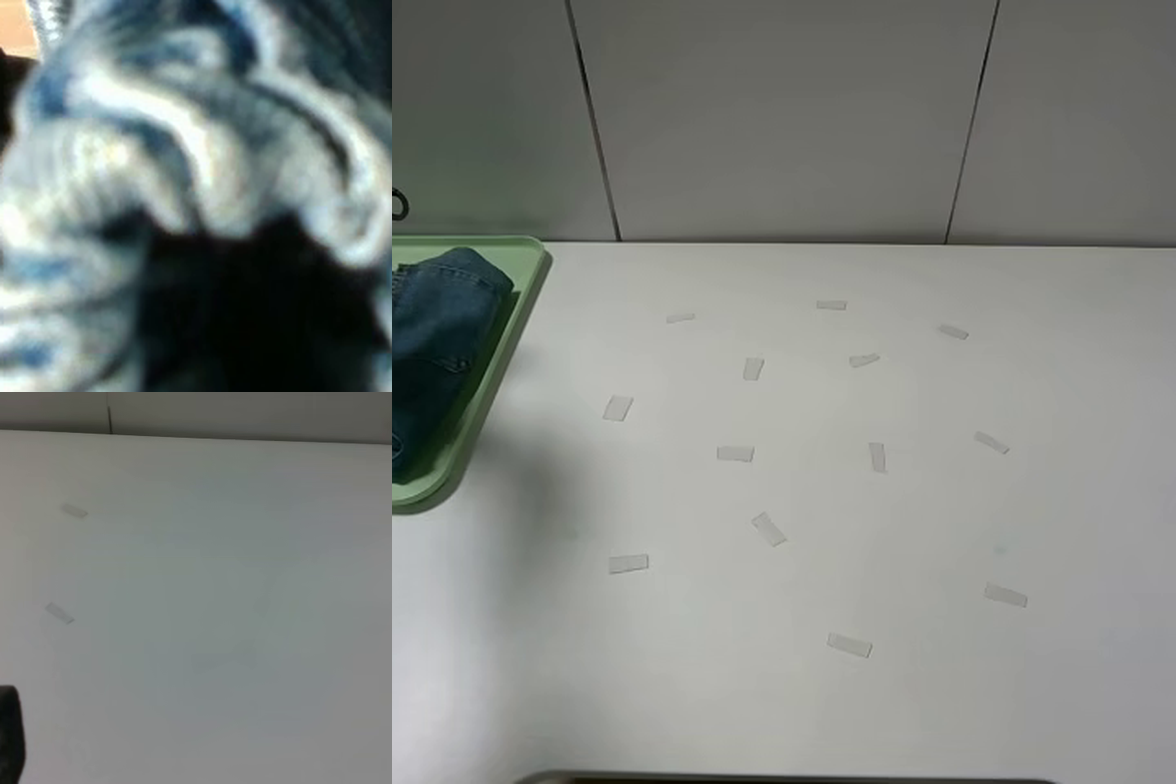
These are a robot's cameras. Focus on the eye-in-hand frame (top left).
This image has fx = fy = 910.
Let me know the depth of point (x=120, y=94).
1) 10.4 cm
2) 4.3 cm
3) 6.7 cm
3
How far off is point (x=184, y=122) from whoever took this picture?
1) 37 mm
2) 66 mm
2
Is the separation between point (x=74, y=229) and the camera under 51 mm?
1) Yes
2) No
2
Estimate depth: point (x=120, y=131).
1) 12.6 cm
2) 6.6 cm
2
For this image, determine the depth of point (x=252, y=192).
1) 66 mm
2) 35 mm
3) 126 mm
1
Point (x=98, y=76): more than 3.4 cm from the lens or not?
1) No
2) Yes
2
